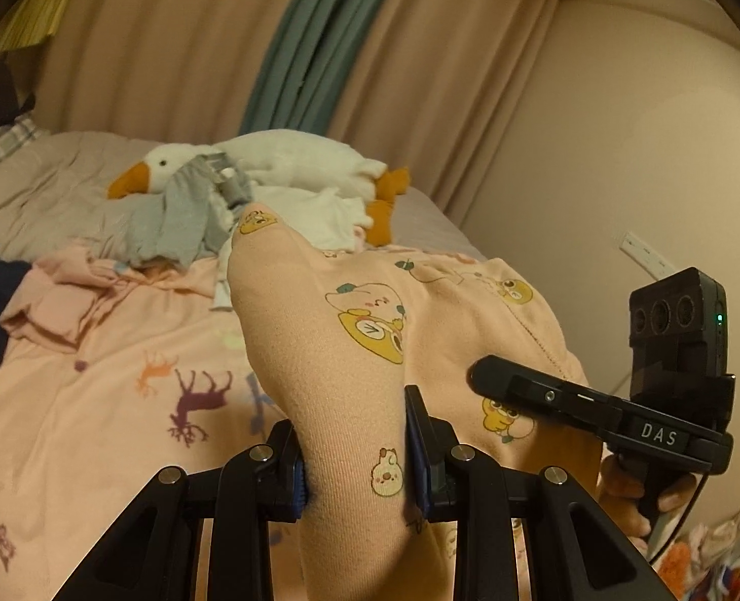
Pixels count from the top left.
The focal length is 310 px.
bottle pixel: not in frame
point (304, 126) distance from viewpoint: 111.5cm
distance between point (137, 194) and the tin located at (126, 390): not in frame
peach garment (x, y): (367, 332)
